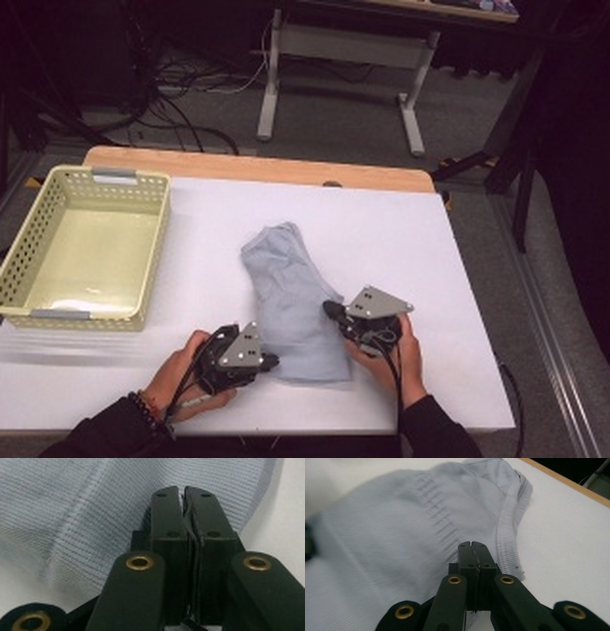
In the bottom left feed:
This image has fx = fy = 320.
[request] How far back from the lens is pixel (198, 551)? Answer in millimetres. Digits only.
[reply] 81
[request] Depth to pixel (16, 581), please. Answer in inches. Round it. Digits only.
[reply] 5
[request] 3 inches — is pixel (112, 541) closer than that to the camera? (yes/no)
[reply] no
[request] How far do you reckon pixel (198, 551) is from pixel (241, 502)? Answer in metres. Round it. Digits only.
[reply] 0.03
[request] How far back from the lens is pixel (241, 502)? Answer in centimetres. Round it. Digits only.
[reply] 11
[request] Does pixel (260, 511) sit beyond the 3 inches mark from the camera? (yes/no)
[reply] yes
